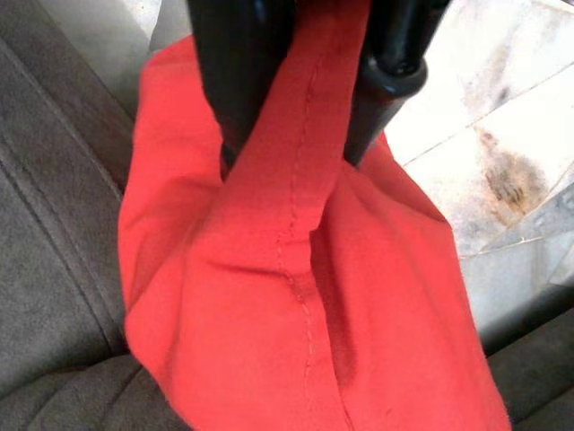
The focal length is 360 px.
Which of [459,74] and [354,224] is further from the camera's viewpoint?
[459,74]

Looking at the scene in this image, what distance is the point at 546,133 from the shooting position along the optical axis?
0.69m

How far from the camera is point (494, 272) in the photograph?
799mm

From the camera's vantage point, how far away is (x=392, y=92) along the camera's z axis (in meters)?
0.06

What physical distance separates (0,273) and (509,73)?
0.74m

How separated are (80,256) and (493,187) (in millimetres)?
740

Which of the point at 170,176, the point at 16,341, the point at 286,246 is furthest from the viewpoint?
the point at 16,341

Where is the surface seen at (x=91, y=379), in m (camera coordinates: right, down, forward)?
(-0.079, 0.065, 0.140)

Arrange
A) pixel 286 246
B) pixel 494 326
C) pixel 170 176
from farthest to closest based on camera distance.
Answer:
pixel 494 326
pixel 170 176
pixel 286 246

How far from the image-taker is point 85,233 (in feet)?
0.57

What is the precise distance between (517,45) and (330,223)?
0.71 meters

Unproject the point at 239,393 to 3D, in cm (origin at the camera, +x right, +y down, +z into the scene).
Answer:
(-0.9, 3.2, 6.4)

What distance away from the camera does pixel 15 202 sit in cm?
15.4

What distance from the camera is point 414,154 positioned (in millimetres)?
638

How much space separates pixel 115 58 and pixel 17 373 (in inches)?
18.15

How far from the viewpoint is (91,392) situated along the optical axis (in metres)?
0.14

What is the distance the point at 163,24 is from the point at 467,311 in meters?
0.47

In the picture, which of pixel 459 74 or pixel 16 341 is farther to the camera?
pixel 459 74

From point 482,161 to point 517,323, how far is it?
47.4 cm

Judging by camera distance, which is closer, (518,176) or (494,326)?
(518,176)

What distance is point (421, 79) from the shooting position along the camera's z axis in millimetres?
63

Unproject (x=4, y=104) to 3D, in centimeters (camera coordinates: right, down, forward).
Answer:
(-13.0, -5.0, 16.0)

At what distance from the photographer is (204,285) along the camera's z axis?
62mm
